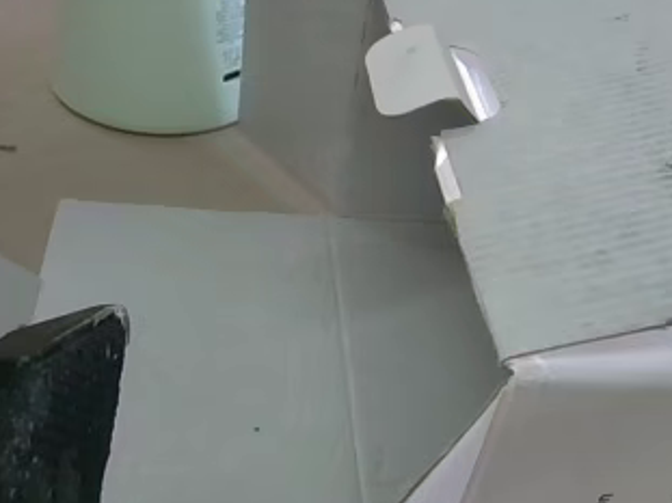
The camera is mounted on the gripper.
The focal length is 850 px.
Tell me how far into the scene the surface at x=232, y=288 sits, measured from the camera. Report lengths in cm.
Depth: 24 centimetres.
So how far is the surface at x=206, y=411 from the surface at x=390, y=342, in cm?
My estimate is 6 centimetres.
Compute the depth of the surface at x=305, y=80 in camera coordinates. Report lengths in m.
The surface at x=305, y=80 sits about 0.27 metres away.
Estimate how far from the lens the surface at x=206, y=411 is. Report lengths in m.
0.21 metres, roughly.
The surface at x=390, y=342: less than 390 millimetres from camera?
Yes
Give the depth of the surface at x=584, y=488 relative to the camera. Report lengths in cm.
About 14 centimetres.
